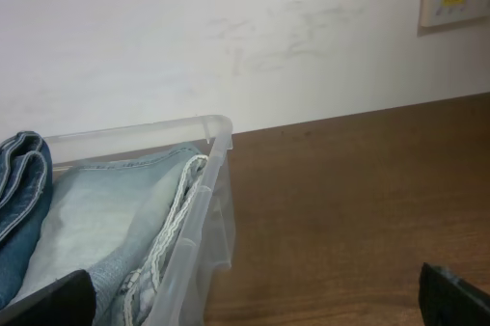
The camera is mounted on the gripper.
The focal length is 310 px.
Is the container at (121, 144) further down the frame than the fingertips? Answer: No
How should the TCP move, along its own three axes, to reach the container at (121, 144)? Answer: Left: 0.138m; down: 0.045m; forward: 0.258m
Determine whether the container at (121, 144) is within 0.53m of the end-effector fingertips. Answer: Yes
